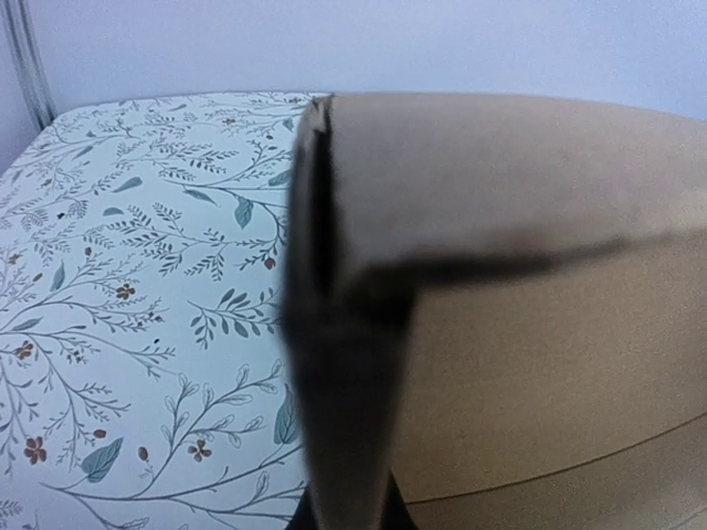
Distance of the spot at <22, 233> from the lens in inches? Answer in JSON.
Answer: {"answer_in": 10.2}
Please report the distance between the lens and the spot at <152, 406>. (in inches) Answer in JSON.
Answer: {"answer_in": 7.2}
Give me the depth of the spot at <78, 117>. (in inches) Answer in JSON.
Answer: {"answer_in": 16.3}
Depth estimate for the spot at <158, 377>, please. (in inches) Answer in JSON.
Answer: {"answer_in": 7.7}
Distance of the spot at <380, 66> from the lens in inches? Answer in JSON.
Answer: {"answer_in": 17.7}
Tell me the distance from the viewpoint to the spot at <134, 515>. (in inches) Answer in JSON.
Answer: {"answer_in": 5.5}
What's the camera's distance to the spot at <234, 261> in inches? Answer in JSON.
Answer: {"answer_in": 10.3}
